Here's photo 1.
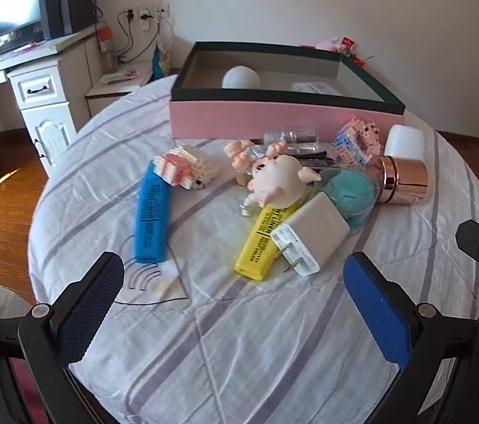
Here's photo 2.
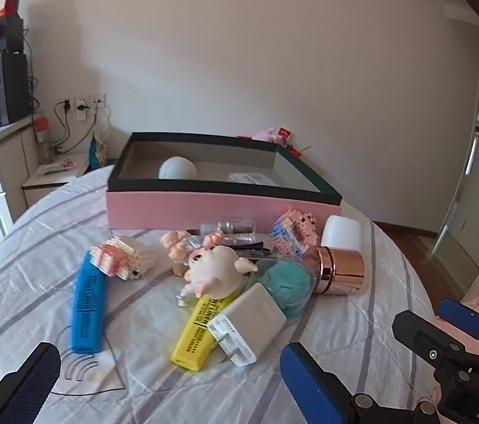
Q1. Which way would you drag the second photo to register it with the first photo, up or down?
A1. up

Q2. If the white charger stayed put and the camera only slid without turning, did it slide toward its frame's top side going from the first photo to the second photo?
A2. yes

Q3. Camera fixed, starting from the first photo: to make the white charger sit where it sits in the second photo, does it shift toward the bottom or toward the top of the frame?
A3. toward the bottom

